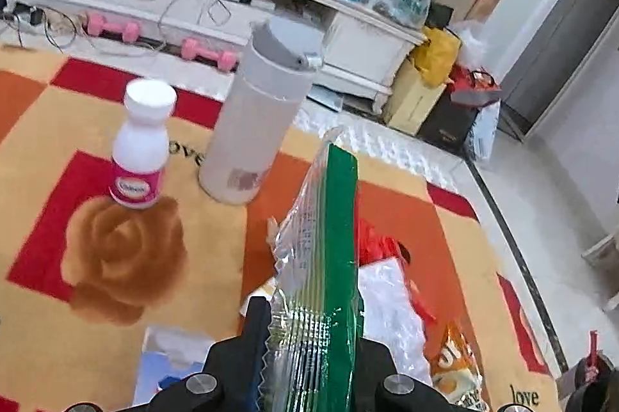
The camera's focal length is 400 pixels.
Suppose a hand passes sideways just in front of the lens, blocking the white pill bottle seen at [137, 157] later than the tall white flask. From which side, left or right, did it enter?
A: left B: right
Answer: B
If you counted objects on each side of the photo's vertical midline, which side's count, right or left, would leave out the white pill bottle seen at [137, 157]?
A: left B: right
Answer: B
